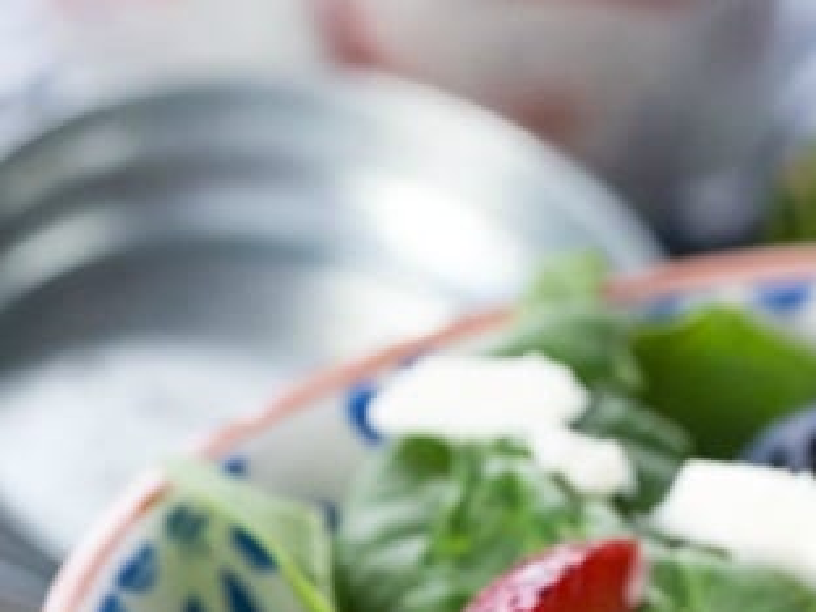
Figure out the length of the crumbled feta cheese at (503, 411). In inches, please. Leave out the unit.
0.9
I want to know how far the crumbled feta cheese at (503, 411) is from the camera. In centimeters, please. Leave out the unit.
52.0
